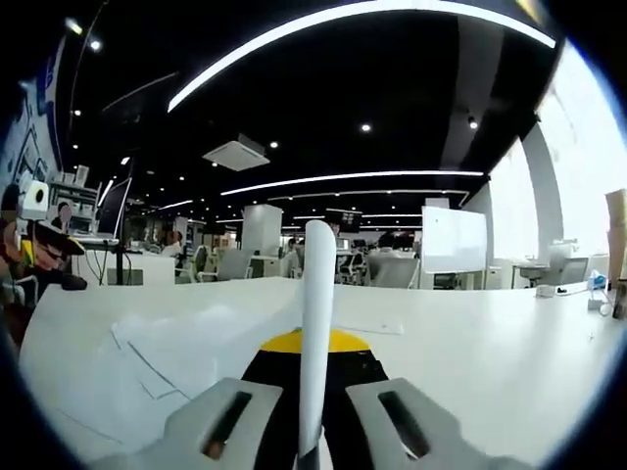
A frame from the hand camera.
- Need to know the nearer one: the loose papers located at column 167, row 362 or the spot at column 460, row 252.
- the loose papers located at column 167, row 362
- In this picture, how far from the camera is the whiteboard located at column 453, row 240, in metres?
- 1.6 metres
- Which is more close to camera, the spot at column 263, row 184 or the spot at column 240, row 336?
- the spot at column 240, row 336
